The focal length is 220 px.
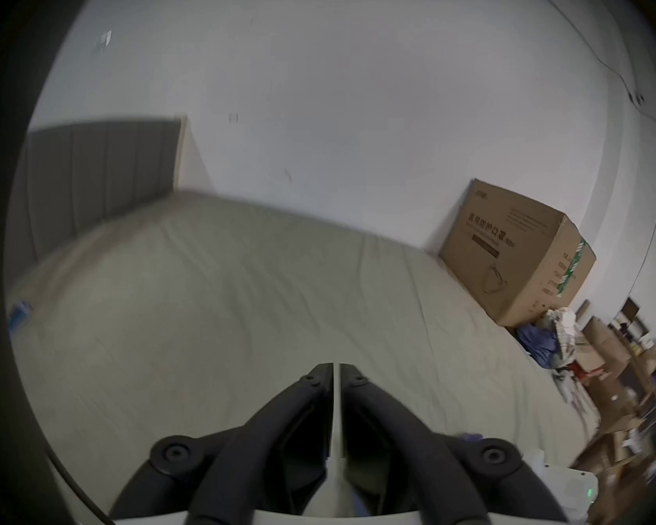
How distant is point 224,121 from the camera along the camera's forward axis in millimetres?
850

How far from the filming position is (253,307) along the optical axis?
42.1 centimetres

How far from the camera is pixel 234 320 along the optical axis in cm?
37.6

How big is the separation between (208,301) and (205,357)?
0.13 meters

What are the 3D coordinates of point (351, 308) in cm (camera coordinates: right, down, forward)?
(5.5, 10.9, 51.3)

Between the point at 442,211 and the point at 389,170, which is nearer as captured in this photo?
the point at 389,170

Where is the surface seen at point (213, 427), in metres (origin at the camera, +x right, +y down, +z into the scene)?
(-0.147, 0.205, 0.204)

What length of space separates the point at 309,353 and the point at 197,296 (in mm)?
248

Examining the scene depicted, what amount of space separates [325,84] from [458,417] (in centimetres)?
122.9

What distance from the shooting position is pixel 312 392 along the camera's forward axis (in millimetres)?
79

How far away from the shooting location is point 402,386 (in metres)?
0.35

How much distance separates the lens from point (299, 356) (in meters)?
0.35

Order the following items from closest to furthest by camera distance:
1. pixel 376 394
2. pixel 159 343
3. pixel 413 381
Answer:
1. pixel 376 394
2. pixel 159 343
3. pixel 413 381

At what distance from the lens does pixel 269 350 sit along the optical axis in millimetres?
344

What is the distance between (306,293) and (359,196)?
0.70m

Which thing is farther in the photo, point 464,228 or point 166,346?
point 464,228

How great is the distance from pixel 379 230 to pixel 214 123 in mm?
1006

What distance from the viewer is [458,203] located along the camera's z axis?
106.5 cm

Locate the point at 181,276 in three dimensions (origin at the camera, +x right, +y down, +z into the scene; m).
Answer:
(-0.327, 0.029, 0.424)

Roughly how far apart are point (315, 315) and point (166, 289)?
32.1 cm

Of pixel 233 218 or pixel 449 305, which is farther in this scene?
pixel 233 218

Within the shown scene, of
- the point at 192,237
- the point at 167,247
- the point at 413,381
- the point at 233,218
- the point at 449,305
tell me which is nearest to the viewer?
the point at 413,381

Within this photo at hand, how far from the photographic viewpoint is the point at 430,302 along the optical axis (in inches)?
25.75
